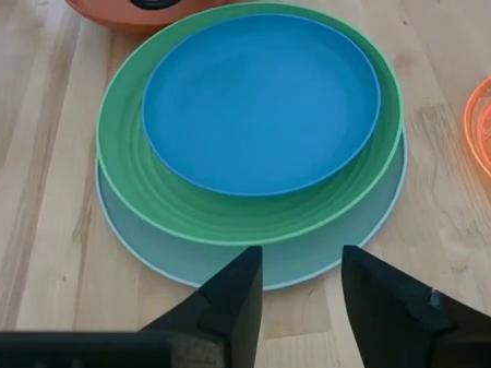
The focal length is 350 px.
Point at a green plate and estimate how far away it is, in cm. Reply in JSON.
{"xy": [207, 217], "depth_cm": 27.3}
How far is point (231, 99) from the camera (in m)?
0.307
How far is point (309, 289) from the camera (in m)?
0.257
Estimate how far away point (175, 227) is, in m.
0.248
